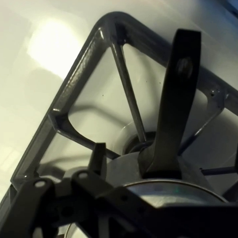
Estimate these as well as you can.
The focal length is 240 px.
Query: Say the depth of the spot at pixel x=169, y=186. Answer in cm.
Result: 18.4 cm
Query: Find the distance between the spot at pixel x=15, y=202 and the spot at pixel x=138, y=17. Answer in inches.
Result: 6.9 in
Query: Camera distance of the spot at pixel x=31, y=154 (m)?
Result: 0.274 m
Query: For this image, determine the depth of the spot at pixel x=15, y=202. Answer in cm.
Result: 9.8 cm
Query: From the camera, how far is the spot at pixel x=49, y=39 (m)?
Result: 0.234 m
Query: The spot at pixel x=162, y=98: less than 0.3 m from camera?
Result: yes
